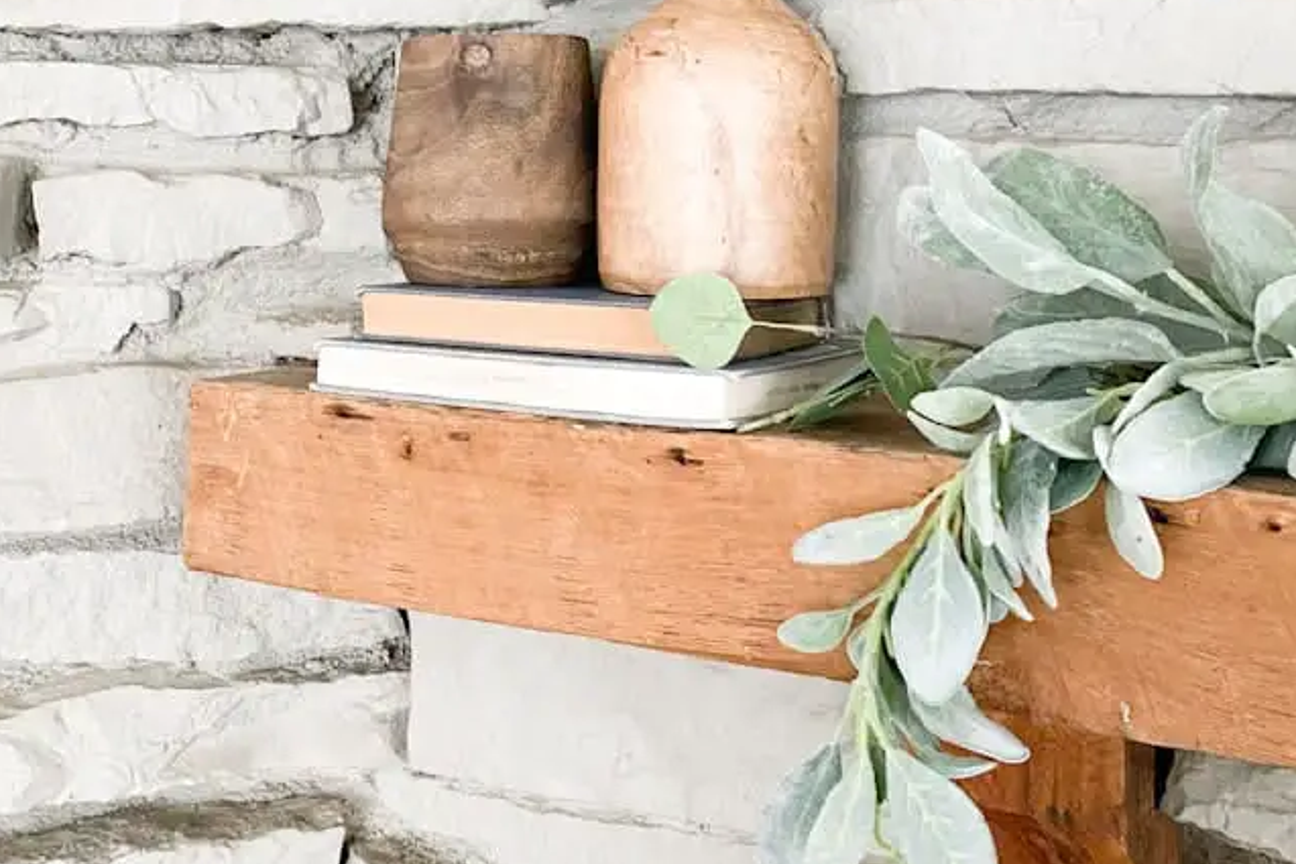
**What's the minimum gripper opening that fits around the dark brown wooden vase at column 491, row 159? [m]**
0.097 metres

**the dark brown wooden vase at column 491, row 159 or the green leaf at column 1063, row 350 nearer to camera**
The green leaf

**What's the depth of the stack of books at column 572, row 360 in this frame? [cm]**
118.9 centimetres

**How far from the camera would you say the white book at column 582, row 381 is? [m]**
1.181 metres

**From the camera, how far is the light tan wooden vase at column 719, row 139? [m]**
1.222 metres

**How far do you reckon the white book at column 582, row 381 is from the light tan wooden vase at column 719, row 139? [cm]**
12.9 centimetres

